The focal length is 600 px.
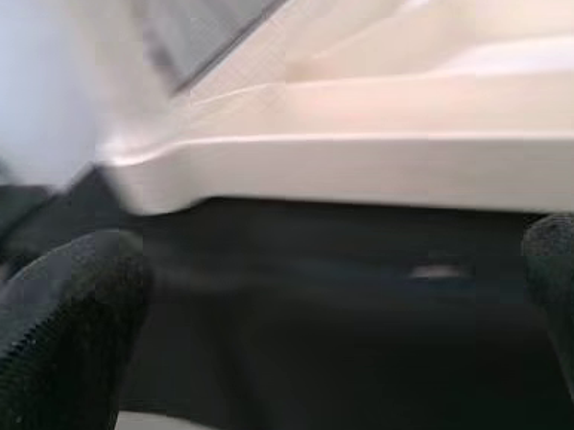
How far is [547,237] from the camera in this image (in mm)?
97

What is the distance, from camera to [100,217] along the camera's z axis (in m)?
0.317

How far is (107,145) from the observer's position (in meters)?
0.300

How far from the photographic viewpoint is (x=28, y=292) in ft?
0.250

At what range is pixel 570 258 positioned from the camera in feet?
0.285

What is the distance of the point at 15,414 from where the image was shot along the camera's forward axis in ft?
0.212

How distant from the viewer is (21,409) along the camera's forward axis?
2.58 inches

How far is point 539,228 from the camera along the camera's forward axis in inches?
4.04
